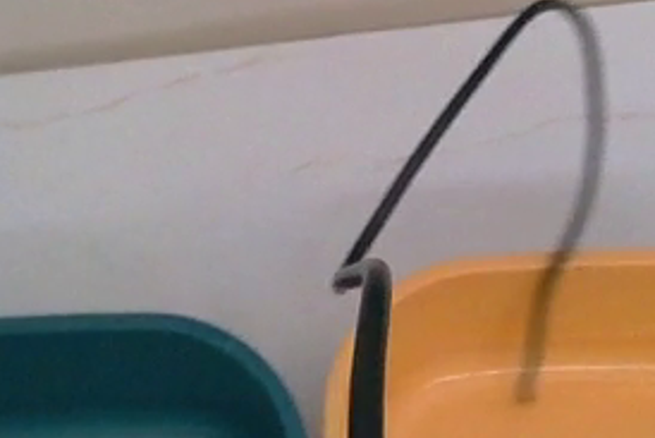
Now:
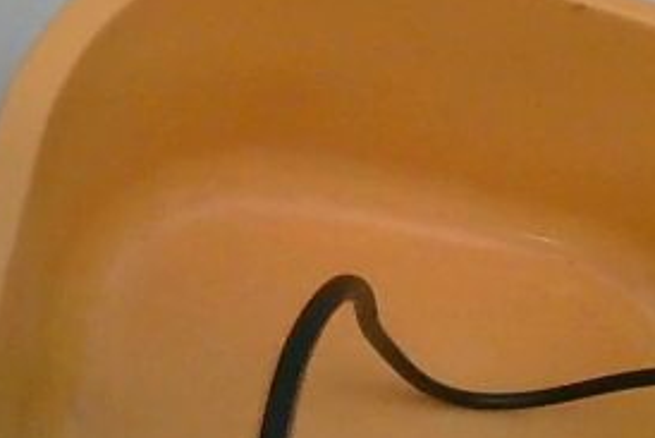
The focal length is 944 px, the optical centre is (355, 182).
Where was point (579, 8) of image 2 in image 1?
[584, 266]
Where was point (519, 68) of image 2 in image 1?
[569, 294]
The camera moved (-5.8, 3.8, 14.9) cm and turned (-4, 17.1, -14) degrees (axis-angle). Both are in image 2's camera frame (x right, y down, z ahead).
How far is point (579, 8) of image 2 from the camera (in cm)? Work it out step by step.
Same point in image 1: (584, 266)
Lens distortion: small
Without the rotation = (584, 266) rotated by (4, -17.1, 14) degrees = (282, 216)
Parallax in x = 282 − 579 = -297 px
Pixels from centre = 282 − 355 = -73 px
Depth = (focal length × move right − pixels from centre × move ahead) ÷ parallax = (944 × (-5.8) − (-73) × 14.9) ÷ (-297) = (-5475.2 − (-1087.7)) ÷ (-297) = -4387.5 ÷ (-297) = 14.8 cm
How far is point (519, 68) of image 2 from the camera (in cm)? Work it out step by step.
Same point in image 1: (569, 294)
Lens distortion: small
Without the rotation = (569, 294) rotated by (4, -17.1, 14) degrees = (261, 240)
Parallax in x = 261 − 519 = -258 px
Pixels from centre = 261 − 355 = -94 px
Depth = (focal length × move right − pixels from centre × move ahead) ÷ parallax = (944 × (-5.8) − (-94) × 14.9) ÷ (-258) = (-5475.2 − (-1400.6)) ÷ (-258) = -4074.6 ÷ (-258) = 15.8 cm
